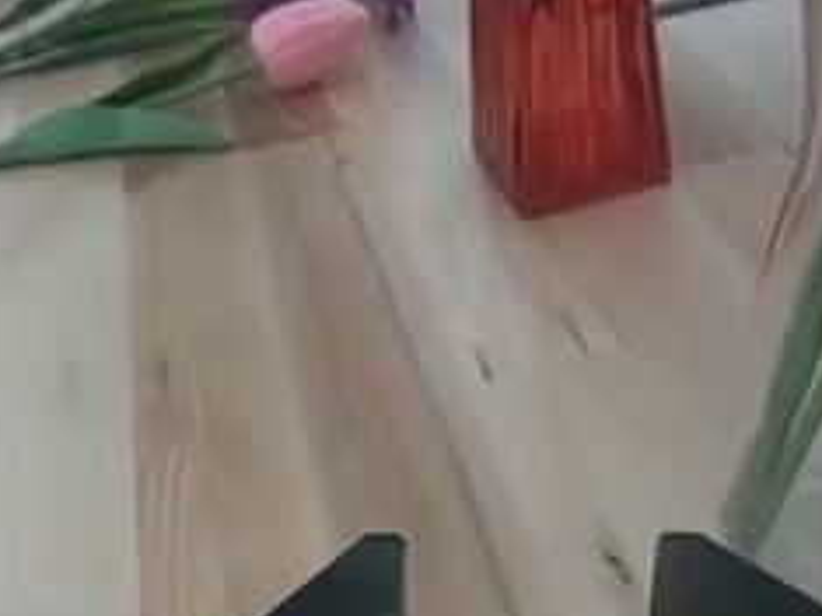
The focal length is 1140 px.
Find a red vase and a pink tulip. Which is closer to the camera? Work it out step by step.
Red vase: at (564, 57), depth ≈ 33.4 cm
Pink tulip: at (306, 36), depth ≈ 44.2 cm
Depths: 33.4 < 44.2
Closer to the camera: red vase
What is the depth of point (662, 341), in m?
0.299
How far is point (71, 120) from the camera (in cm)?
44.7
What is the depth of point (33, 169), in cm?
43.1
